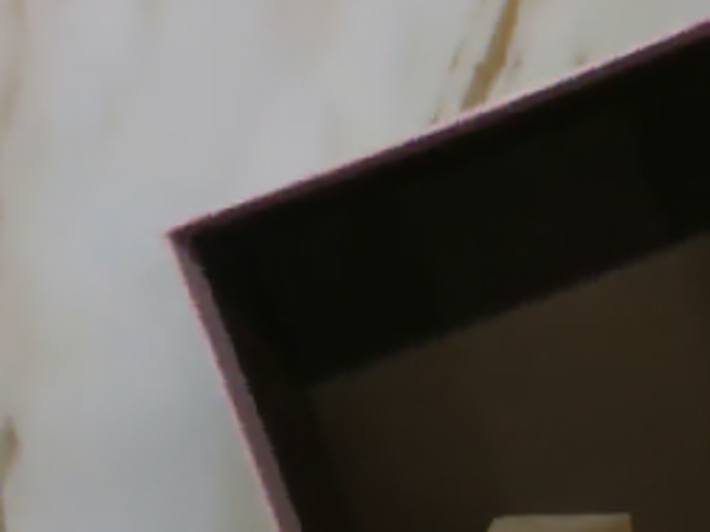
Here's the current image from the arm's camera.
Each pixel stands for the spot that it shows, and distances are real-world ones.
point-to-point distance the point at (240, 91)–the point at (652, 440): 154 mm
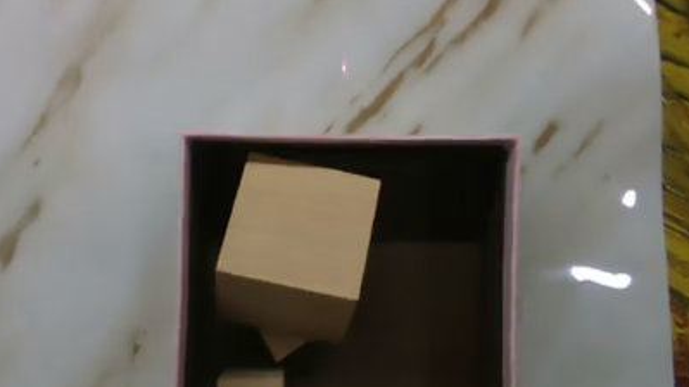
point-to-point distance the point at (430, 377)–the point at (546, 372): 60 mm
